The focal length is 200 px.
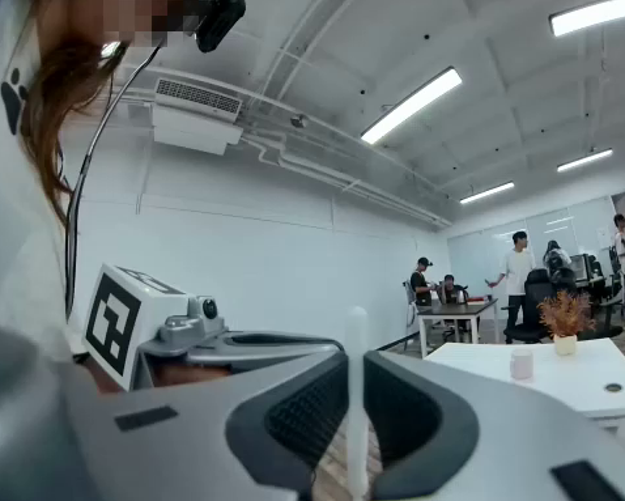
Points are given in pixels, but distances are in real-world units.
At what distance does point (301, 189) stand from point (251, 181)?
0.768 metres

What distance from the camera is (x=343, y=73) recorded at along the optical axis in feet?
6.531

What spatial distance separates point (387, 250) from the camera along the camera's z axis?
3717mm

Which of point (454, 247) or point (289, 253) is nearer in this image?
point (289, 253)

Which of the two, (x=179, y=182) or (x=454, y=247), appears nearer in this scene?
(x=179, y=182)

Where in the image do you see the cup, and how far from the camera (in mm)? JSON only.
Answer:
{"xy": [523, 365], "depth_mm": 390}

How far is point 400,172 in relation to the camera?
12.717 feet

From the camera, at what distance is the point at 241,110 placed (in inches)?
81.03

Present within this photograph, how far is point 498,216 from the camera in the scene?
11.843 ft

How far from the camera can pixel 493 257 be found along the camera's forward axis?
3663 mm

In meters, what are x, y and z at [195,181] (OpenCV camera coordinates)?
(-1.530, -0.881, 2.394)

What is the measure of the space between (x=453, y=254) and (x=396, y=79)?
462.8 centimetres

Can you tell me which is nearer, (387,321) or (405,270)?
(387,321)

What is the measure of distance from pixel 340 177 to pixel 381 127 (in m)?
0.992

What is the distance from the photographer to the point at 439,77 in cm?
116.0

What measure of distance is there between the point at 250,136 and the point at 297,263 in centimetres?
173.5

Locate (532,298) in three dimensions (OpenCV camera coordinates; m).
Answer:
(2.621, 0.595, 1.451)

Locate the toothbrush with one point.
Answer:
(356, 425)

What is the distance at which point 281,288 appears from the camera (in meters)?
2.650
